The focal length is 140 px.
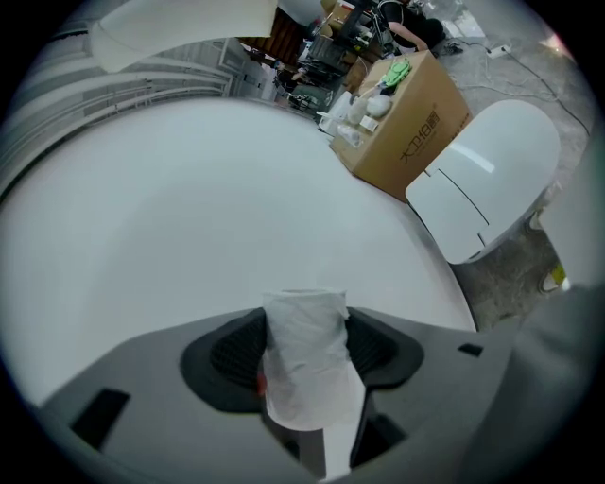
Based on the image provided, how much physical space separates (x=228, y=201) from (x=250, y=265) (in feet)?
0.326

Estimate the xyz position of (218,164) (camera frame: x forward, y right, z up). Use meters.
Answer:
(0.220, -0.153, 0.137)

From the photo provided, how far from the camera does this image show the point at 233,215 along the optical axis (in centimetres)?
16.7

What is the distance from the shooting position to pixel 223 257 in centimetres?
13.0

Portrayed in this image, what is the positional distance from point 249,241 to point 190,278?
71 millimetres

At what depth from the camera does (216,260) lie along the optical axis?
0.410 ft

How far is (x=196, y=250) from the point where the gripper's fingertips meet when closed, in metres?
0.122

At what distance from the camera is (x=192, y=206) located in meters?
0.149

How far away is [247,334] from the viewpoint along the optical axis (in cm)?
6.4

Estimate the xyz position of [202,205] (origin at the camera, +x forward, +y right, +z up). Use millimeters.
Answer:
(157, -127, 44)

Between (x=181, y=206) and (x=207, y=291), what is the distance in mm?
115

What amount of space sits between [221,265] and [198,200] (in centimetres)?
10.1

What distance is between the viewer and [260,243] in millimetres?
159

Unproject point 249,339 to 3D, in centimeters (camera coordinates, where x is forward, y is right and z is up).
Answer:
(6.5, -2.9, -5.4)

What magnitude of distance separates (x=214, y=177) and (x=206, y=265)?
0.156 meters

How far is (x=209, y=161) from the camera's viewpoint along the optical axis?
8.55 inches

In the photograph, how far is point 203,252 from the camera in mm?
124

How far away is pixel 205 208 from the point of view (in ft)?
0.512

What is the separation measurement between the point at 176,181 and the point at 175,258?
0.441 feet
